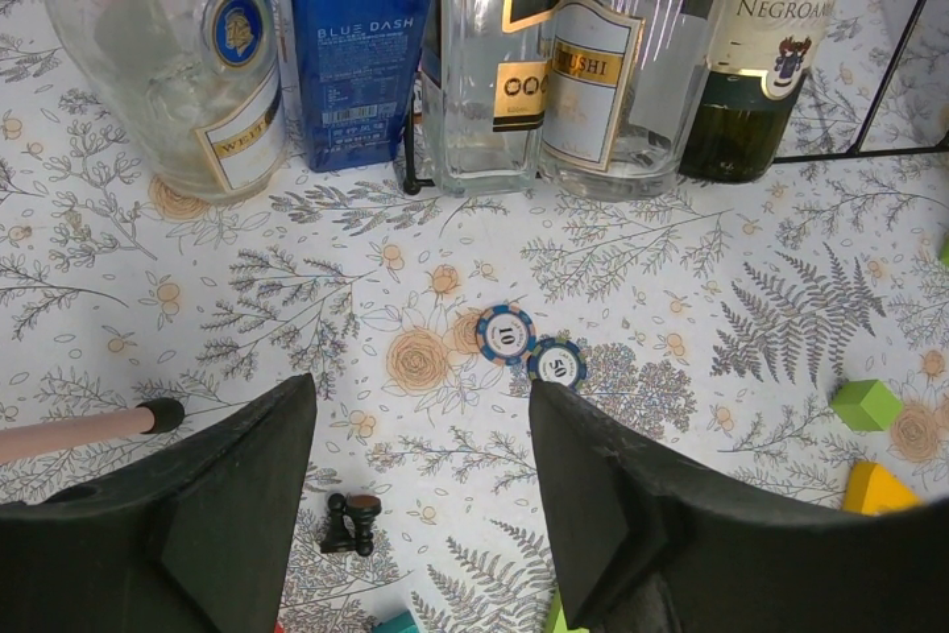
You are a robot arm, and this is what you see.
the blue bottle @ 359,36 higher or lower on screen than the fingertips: higher
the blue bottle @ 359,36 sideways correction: 2.8 centimetres to the left
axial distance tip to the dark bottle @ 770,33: 24.0 centimetres
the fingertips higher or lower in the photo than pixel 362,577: higher
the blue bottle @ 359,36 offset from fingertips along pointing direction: 16.9 centimetres
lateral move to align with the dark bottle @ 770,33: 19.0 centimetres to the right
